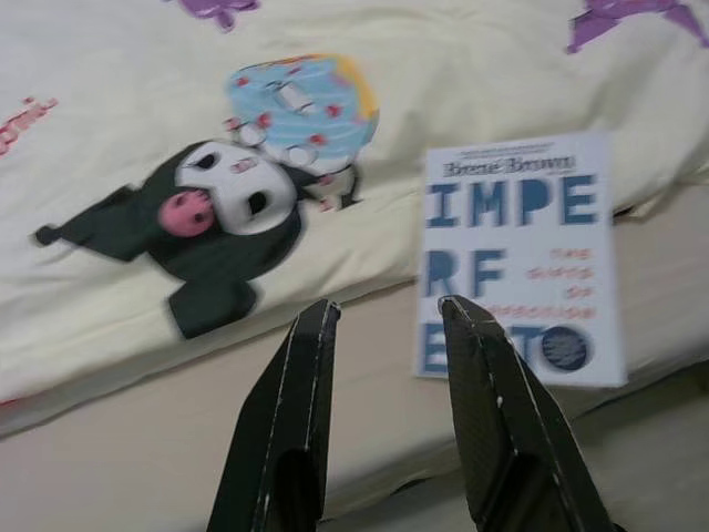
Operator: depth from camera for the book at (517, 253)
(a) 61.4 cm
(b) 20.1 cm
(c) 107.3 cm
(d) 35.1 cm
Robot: d
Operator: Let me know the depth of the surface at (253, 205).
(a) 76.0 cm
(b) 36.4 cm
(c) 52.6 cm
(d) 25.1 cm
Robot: b
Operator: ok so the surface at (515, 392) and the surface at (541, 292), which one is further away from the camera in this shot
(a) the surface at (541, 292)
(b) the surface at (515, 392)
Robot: a
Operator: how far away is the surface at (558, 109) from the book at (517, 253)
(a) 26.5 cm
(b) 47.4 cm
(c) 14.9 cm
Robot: c
